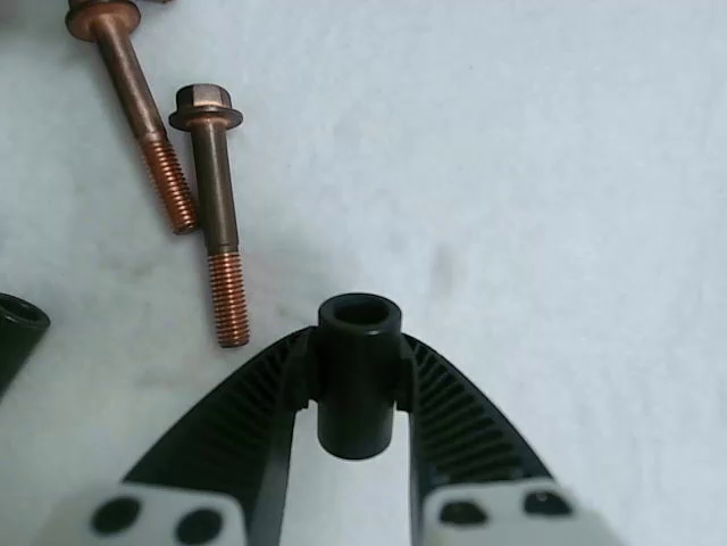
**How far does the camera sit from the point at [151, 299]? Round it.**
16 centimeters.

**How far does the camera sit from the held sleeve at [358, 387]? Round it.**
12 centimeters.

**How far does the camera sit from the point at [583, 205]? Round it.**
16 centimeters.

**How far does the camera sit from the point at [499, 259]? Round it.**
16 centimeters.

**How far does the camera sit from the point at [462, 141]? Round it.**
16 centimeters.

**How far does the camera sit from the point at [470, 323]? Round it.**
16 centimeters.

